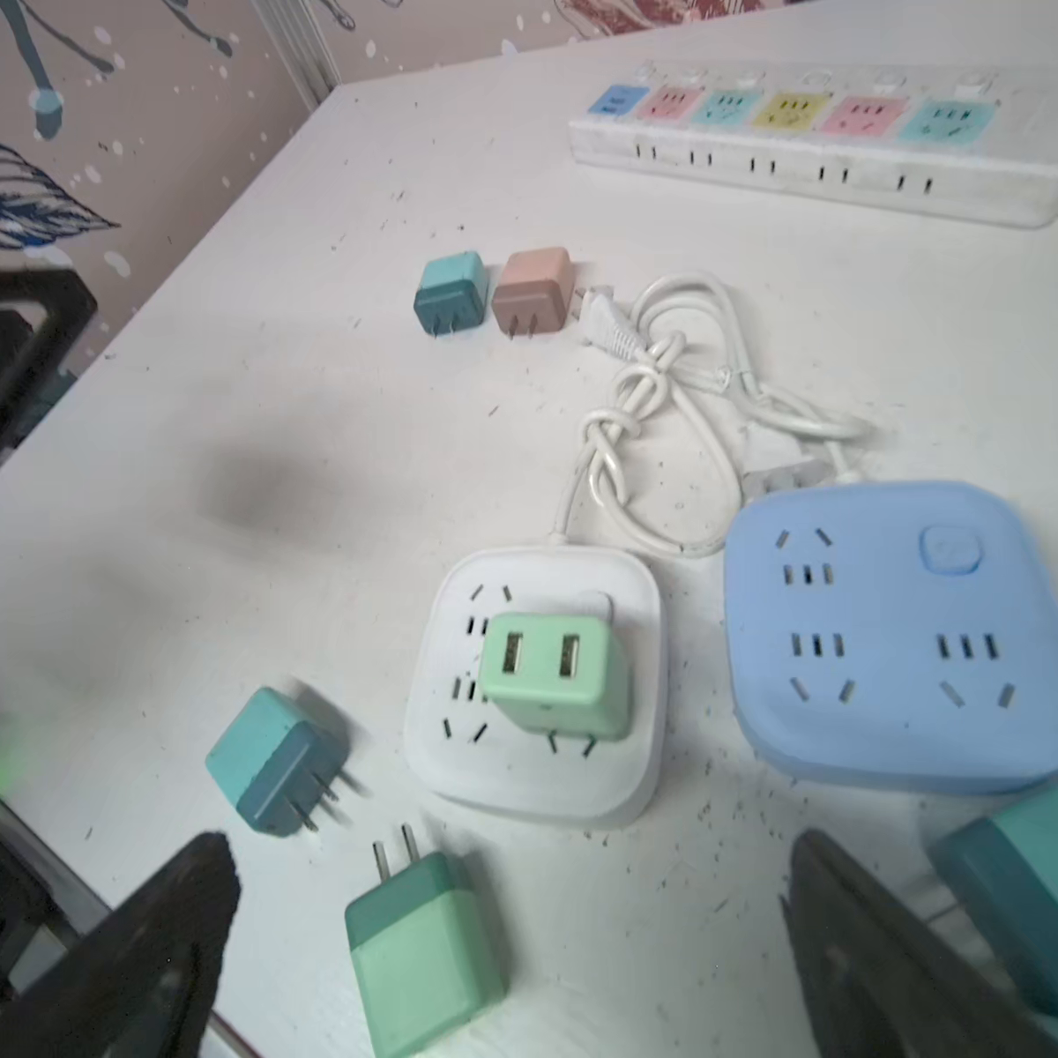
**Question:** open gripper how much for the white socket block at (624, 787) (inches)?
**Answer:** 3.9 in

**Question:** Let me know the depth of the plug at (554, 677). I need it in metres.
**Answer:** 0.174 m

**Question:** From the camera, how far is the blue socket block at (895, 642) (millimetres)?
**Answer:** 192 mm

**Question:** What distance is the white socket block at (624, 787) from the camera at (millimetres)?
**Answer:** 196 mm

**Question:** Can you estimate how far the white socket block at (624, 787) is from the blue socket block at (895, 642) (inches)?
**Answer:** 3.9 in

